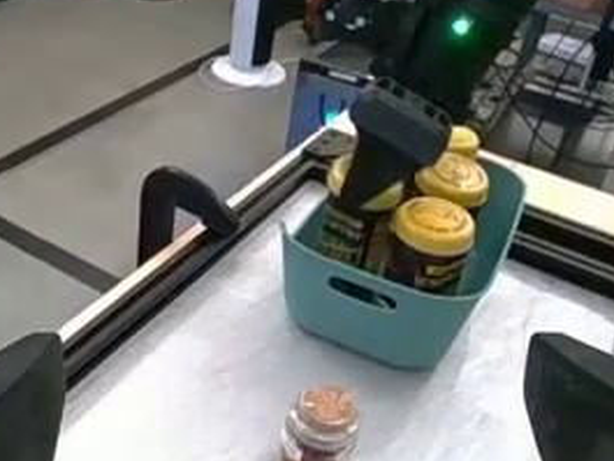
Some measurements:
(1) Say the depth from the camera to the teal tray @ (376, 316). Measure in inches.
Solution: Maybe 20in.
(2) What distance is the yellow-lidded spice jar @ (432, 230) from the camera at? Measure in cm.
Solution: Maybe 47cm.
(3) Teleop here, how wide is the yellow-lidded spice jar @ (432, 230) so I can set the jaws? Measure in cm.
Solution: Around 5cm, I'd say.
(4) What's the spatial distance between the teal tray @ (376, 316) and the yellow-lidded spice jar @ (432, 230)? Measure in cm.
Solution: Roughly 7cm.
